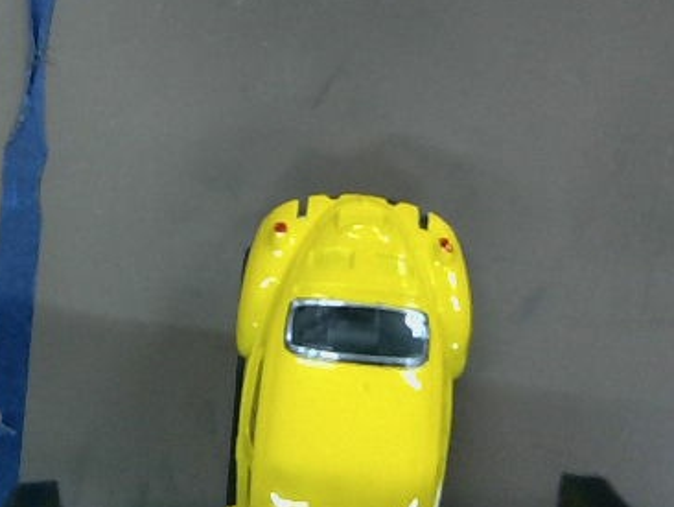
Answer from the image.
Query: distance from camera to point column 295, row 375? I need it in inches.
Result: ~6.4 in.
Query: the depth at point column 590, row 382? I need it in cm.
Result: ~19.7 cm.
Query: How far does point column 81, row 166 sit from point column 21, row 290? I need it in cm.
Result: ~3.3 cm.
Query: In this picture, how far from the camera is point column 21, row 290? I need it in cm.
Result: ~19.2 cm.
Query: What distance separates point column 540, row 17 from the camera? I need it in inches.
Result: ~6.9 in.
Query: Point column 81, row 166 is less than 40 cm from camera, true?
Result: Yes.
